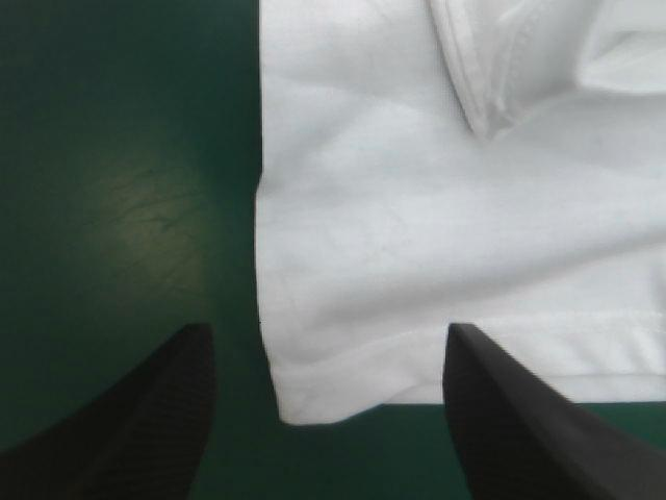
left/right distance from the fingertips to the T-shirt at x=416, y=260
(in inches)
About 1.0in right, I think.
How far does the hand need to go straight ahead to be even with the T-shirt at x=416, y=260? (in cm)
About 4.4cm along the axis.
